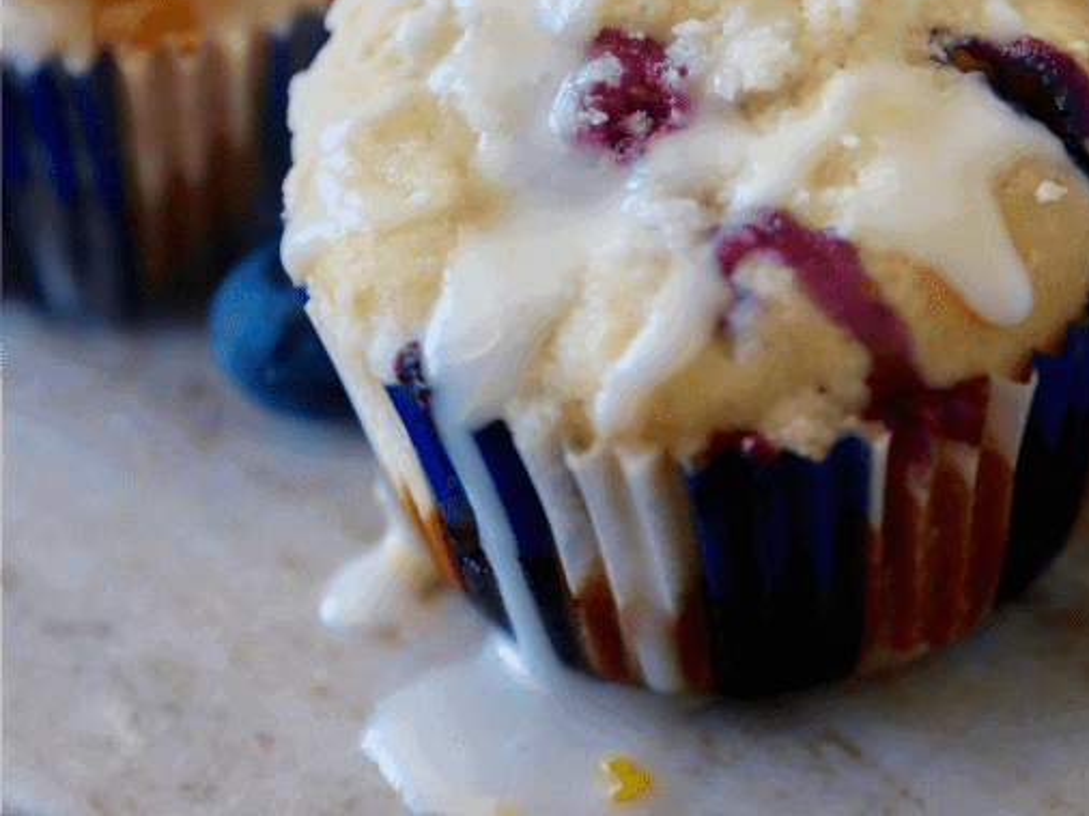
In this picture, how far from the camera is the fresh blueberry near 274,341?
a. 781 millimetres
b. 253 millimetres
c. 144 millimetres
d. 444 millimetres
b.
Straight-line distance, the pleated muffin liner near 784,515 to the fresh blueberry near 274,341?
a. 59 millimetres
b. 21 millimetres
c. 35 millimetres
a.
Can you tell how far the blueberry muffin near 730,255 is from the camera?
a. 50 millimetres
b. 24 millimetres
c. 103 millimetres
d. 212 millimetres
d.
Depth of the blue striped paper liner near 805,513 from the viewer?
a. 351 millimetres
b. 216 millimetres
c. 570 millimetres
b.
